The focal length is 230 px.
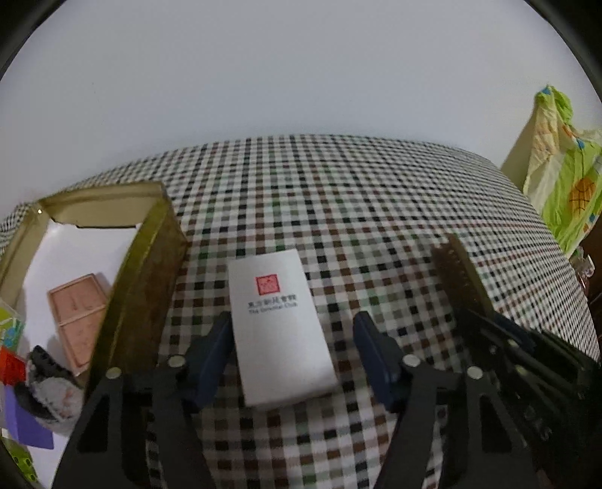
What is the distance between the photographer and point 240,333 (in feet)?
0.317

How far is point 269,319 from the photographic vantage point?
0.333 ft

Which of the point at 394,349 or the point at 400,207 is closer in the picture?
the point at 394,349

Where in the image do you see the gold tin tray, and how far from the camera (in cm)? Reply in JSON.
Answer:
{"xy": [147, 263], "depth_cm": 10.2}

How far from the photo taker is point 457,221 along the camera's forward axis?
19.3cm

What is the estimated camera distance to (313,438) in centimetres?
8.8

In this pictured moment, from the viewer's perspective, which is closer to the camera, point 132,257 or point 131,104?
point 132,257

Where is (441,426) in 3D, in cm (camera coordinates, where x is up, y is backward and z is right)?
(-9.9, -8.6, 8.5)

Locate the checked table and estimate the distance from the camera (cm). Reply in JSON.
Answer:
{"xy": [376, 226], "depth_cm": 17.7}

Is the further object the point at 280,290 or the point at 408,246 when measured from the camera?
the point at 408,246

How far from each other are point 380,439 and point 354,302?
8.4 centimetres

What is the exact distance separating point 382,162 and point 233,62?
214 millimetres

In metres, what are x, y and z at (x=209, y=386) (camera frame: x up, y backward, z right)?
(-0.048, -0.073, -0.032)

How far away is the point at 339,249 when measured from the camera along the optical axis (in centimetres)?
16.1

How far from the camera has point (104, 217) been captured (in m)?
0.144

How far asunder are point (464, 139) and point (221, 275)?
480mm

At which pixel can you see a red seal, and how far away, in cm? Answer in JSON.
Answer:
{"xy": [268, 284], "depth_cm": 11.2}

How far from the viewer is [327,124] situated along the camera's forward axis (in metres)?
0.278

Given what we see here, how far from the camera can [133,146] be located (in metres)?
0.234

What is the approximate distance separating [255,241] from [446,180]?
25.3 cm
